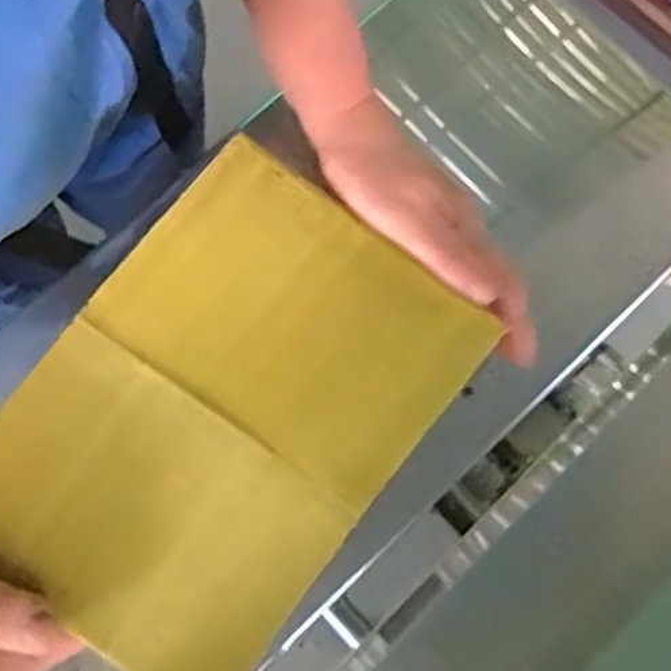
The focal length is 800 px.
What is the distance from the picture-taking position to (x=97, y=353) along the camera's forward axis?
369 mm

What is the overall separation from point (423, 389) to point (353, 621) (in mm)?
358

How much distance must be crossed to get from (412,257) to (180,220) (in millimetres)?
114

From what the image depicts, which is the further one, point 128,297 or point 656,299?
point 656,299

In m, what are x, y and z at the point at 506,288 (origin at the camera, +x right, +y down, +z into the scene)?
(0.081, -0.023, 0.385)

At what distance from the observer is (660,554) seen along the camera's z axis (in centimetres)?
109.0

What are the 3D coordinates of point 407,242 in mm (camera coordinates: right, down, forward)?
(34, -45, 380)

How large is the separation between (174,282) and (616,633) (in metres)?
0.881

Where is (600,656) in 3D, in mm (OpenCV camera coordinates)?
(315, 382, 1022)

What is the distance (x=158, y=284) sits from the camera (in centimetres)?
37.8

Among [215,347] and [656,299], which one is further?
[656,299]

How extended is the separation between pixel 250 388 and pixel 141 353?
0.177 ft

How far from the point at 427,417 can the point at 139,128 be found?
32.7 cm

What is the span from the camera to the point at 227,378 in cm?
37.5

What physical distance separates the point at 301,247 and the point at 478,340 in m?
0.094

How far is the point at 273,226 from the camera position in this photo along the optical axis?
383 mm

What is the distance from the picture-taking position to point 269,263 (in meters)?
0.382

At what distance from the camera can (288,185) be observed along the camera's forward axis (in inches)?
14.99

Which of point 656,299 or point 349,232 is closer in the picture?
point 349,232

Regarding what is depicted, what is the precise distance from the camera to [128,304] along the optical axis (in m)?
0.374

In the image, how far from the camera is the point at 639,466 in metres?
1.122
